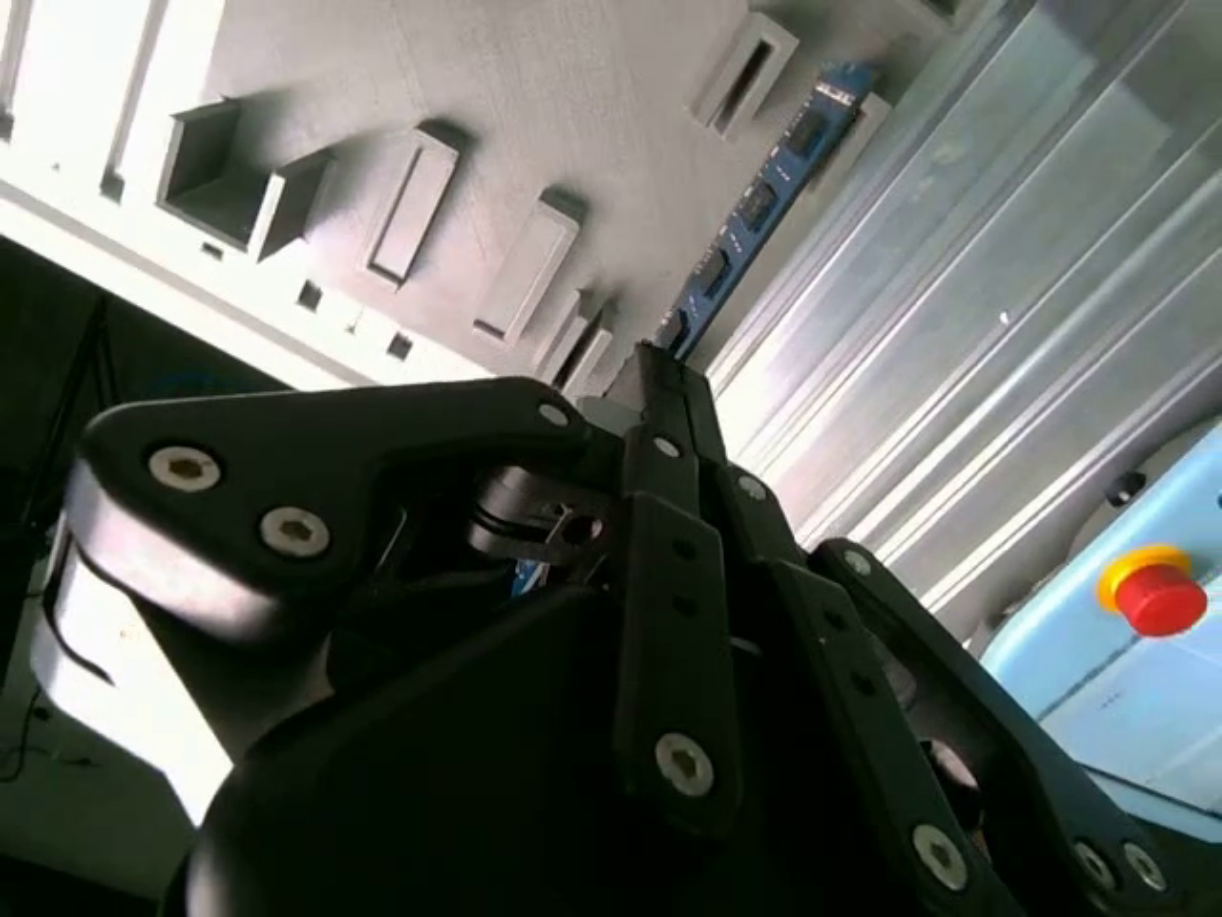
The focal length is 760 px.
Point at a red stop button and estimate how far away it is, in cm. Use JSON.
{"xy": [1159, 600], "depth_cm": 29.0}
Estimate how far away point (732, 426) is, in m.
0.324
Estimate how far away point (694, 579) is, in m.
0.093
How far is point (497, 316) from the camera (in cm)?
28.6
